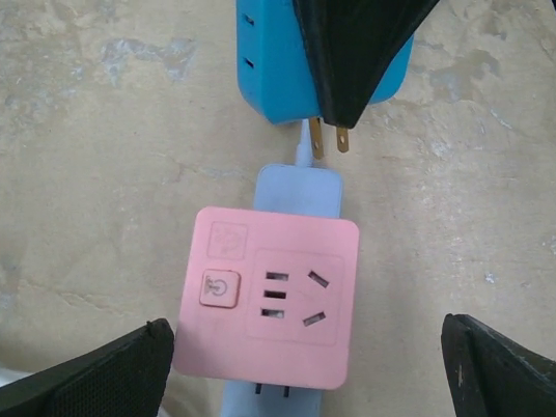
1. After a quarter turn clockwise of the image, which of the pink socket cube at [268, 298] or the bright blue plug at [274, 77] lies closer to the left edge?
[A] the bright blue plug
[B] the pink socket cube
B
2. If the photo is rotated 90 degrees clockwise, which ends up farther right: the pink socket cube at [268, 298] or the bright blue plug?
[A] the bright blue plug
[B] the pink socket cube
A
